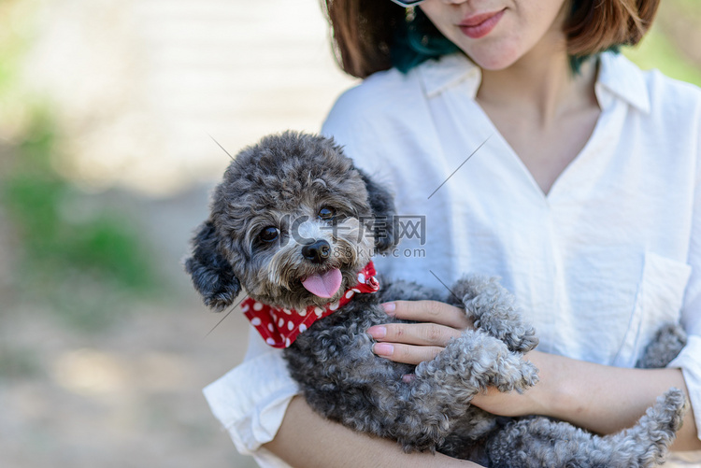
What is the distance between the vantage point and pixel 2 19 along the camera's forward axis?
8.73 meters

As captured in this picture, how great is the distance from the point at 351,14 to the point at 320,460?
193 cm

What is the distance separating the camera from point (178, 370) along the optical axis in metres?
6.10

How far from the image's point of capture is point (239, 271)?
2.45m

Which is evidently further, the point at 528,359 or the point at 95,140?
the point at 95,140

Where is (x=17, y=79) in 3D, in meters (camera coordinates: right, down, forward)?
(-4.15, -1.92, 8.23)

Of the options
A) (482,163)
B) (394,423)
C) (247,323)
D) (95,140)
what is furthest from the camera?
(95,140)

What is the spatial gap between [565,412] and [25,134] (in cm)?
742

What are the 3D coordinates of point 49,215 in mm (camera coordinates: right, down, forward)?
(-3241, -201, 7109)

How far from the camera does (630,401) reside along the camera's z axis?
2.50m

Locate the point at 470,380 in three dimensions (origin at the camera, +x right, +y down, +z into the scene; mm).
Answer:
(410, 501, 2258)

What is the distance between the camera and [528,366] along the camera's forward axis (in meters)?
2.32

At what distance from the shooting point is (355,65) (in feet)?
10.2

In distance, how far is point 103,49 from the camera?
9344mm

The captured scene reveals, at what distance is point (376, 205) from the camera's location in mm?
2607

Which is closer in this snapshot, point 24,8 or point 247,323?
point 247,323

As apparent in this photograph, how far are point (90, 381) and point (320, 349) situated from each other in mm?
4113

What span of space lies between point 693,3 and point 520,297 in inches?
382

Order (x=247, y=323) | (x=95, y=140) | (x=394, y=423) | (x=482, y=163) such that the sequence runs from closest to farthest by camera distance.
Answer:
(x=394, y=423)
(x=482, y=163)
(x=247, y=323)
(x=95, y=140)

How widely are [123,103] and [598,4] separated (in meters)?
7.54

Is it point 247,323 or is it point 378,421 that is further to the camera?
point 247,323

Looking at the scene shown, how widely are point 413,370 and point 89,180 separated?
6.60m

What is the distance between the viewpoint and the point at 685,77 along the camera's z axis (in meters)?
9.12
